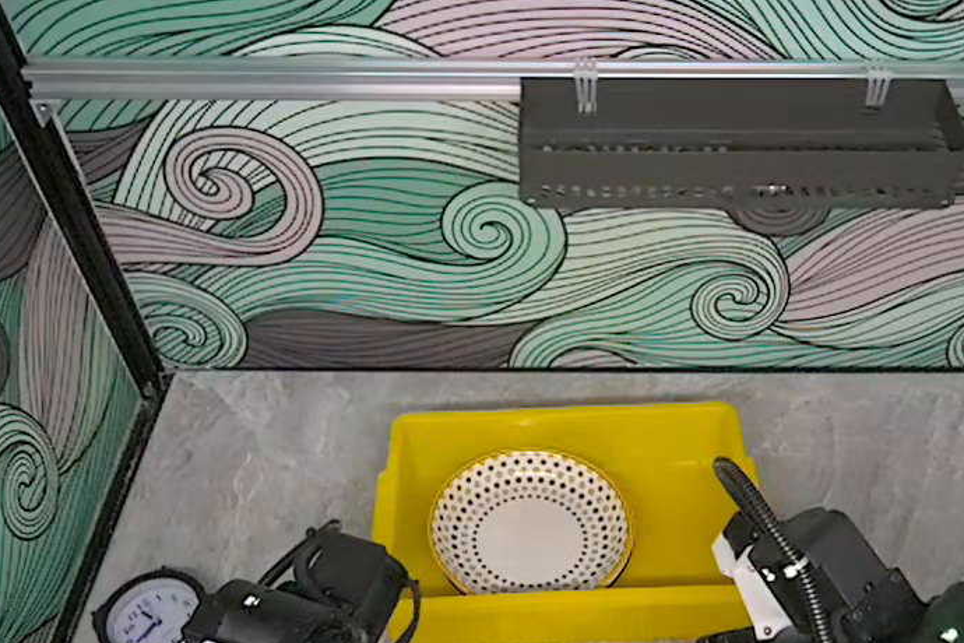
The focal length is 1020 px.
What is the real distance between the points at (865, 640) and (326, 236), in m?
0.79
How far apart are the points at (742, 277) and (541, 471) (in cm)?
33.6
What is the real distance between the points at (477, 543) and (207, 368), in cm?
47.7
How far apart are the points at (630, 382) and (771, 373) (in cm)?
17.4
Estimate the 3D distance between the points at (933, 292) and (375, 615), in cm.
81.5
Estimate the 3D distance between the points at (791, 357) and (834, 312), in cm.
8.1
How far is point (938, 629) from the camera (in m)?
0.56
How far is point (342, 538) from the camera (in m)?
0.67
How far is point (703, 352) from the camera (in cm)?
124.4
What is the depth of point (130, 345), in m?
1.21
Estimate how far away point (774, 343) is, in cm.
124.8
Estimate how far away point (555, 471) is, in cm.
108.8
